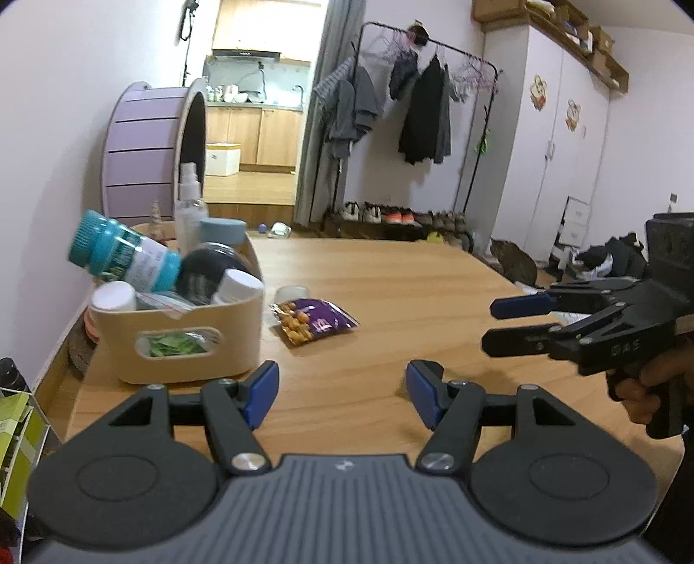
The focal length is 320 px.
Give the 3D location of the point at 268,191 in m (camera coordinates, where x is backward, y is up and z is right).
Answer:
(-2.469, 0.800, -0.595)

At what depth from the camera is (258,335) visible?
0.234 meters

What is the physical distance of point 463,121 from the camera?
6.822 ft

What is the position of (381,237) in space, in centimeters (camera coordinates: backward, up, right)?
(-229.4, 38.8, 27.7)

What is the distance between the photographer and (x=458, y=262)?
56.3cm

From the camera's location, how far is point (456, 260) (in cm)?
56.7

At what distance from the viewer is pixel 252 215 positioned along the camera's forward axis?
2.116m

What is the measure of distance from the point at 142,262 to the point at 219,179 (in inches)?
114.05

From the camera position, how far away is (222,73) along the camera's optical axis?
295.6cm

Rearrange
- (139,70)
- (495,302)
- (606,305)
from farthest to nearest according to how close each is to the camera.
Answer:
(139,70) → (495,302) → (606,305)

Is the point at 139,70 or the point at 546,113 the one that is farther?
the point at 546,113

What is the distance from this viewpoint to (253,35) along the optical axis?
8.848ft

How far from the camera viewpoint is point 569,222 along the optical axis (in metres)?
2.214

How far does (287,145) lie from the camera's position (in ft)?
10.712

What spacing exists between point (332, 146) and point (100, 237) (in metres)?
1.788

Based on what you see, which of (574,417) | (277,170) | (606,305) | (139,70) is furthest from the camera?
(277,170)

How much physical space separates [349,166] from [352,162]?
0.033 metres

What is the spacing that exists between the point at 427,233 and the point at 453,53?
1.335 metres

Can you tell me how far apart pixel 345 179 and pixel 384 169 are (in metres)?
0.301

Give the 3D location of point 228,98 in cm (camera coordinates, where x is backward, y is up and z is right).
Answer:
(-294.9, 212.9, -126.4)

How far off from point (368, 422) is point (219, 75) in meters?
4.045

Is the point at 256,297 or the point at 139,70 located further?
the point at 139,70

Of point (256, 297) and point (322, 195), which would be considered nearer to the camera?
point (256, 297)
